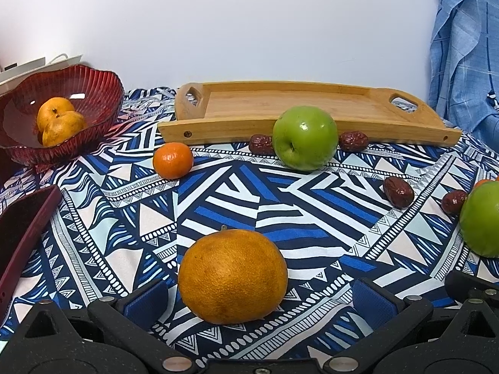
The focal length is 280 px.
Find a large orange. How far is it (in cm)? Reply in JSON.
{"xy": [232, 278], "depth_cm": 10.7}
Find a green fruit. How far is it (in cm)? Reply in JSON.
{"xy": [304, 134], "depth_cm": 21.5}
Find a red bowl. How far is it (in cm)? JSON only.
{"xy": [99, 82], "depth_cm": 35.9}
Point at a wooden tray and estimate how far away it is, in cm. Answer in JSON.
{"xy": [220, 120], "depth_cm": 26.9}
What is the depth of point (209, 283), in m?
0.107
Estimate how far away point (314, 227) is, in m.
0.191
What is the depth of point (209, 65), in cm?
60.8
